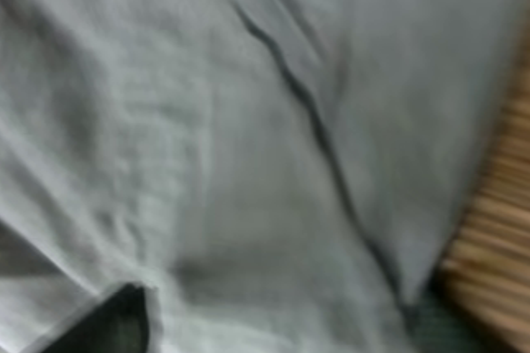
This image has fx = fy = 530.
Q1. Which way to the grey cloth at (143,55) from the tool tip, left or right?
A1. left

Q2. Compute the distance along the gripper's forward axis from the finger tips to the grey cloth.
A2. 1.3cm

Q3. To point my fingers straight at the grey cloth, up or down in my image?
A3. up

